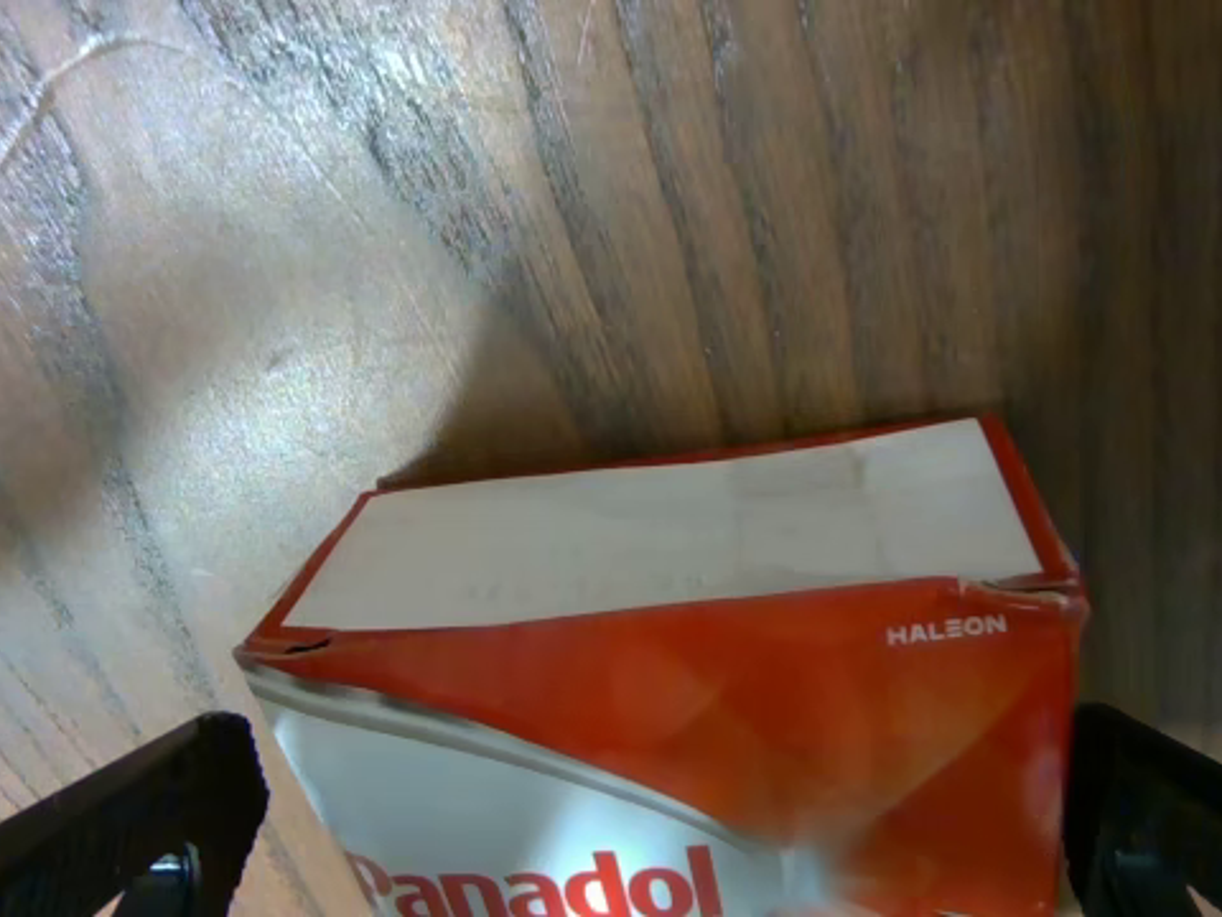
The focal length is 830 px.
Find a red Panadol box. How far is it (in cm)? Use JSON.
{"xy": [658, 635], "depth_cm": 6.7}
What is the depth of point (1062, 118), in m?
0.072
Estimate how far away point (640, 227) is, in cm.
7.9
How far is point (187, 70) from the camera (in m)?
0.076
